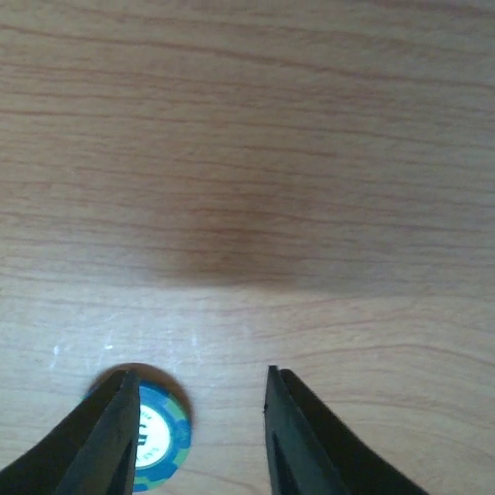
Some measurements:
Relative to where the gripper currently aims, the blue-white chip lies 13mm to the left and 45mm down.
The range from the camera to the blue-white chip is 133mm.
